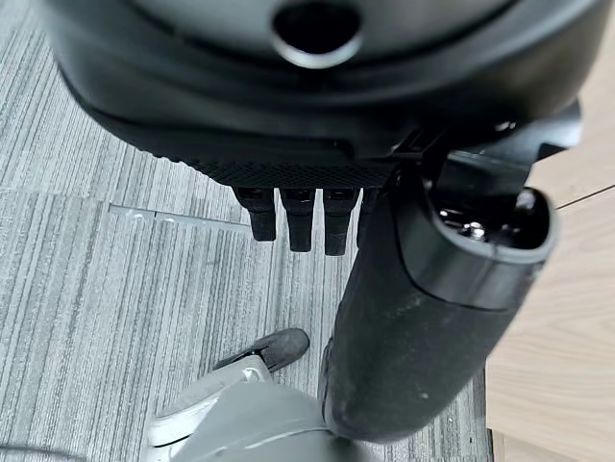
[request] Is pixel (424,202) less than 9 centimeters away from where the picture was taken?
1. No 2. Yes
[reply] 2
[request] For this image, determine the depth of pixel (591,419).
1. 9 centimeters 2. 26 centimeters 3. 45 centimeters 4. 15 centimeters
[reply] 3
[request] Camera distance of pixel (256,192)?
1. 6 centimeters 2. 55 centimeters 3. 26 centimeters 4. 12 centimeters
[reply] 4
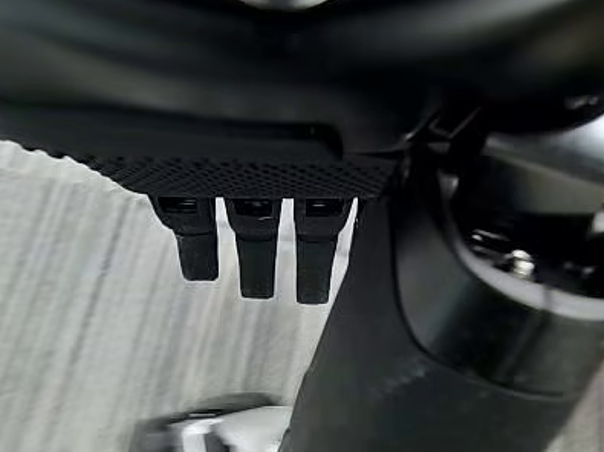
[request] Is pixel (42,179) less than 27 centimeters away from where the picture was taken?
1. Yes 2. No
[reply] 2
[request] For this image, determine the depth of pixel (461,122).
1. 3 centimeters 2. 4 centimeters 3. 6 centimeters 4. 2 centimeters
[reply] 3
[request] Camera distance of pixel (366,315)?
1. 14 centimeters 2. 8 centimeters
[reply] 2
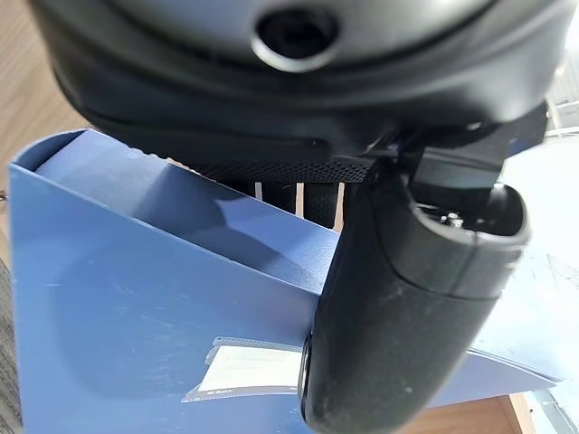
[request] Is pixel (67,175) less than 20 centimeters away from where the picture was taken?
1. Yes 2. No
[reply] 1
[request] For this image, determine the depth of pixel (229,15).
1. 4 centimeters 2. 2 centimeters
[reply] 1
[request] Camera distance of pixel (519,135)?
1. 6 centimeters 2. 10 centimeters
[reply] 1
